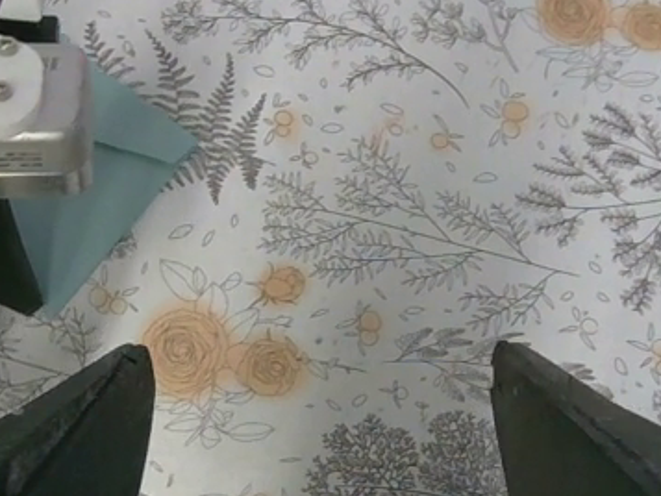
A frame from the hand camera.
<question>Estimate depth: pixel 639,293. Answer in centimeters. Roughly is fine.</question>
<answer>Approx. 39cm.</answer>
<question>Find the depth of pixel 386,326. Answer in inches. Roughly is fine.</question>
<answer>Approx. 15in.</answer>
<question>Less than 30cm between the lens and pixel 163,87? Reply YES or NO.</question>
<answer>NO.</answer>
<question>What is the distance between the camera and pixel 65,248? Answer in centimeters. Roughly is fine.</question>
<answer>Approx. 38cm.</answer>
